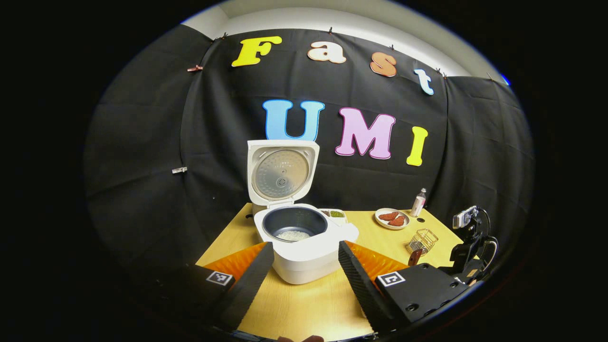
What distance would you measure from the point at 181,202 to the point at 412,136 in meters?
1.523

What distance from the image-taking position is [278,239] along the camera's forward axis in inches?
14.38

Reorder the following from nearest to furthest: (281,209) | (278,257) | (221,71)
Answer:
1. (278,257)
2. (281,209)
3. (221,71)

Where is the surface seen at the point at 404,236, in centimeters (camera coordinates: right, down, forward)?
(47.2, 33.2, 54.2)

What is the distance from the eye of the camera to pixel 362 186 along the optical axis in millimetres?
853

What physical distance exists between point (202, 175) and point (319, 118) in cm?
77.3

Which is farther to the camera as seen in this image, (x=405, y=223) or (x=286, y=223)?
(x=405, y=223)

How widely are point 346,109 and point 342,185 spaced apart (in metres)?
0.481

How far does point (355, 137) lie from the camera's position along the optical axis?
2.533 ft

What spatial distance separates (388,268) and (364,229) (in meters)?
0.631

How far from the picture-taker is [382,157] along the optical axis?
80.6 cm

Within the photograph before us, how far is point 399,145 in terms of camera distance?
785 millimetres

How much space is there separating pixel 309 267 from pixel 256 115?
788mm

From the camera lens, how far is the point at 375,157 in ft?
2.644

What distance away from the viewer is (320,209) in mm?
802

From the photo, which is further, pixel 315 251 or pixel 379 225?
pixel 379 225

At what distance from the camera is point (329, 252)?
0.283m

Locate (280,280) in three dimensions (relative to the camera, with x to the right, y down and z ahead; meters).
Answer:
(-0.066, 0.346, 0.335)

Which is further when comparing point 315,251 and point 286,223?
point 286,223

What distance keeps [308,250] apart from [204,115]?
0.921 meters

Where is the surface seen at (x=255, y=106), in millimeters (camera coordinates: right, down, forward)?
(-261, -417, 710)

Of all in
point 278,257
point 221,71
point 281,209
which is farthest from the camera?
point 221,71

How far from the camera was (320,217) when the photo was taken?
19.26 inches
